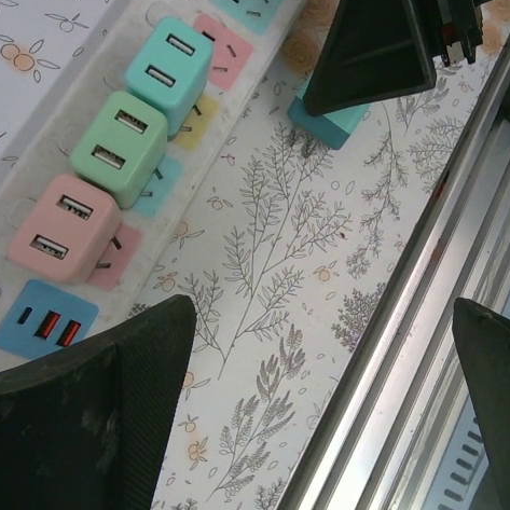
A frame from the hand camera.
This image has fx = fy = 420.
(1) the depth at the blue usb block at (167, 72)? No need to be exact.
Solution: 7 in
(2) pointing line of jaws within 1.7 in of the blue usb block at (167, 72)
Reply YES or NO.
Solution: NO
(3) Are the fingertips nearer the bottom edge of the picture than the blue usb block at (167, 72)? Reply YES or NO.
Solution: YES
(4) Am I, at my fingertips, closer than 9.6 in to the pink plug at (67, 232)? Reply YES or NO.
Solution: YES
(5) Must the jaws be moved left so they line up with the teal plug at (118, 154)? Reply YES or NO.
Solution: YES
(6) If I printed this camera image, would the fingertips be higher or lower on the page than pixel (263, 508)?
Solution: higher
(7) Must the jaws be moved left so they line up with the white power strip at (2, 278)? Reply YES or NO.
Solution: YES
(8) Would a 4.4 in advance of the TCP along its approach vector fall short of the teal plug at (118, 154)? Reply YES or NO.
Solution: NO
